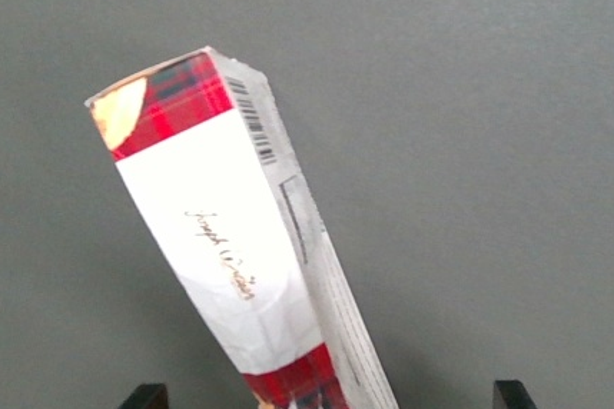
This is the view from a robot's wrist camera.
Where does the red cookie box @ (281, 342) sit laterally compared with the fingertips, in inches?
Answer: left by 0.5 inches
